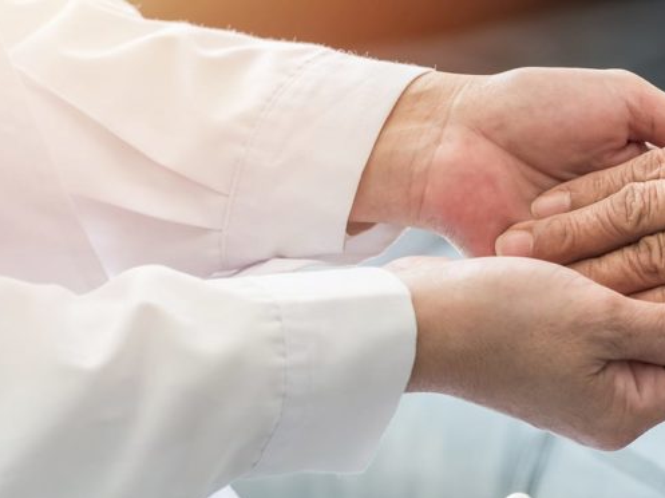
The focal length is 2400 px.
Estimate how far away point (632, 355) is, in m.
0.772
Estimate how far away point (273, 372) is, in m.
0.707
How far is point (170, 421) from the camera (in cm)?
69.1
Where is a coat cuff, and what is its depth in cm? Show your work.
Location: (313, 161)
Edge pixels: (242, 268), (365, 59)
Size in pixels = √((365 − 242)² + (268 − 59)²) = 243 px
True size ≈ 8.5 cm
Distance = focal length × true size / size in pixels = 2400 × 8.5 / 243 = 84.0 cm
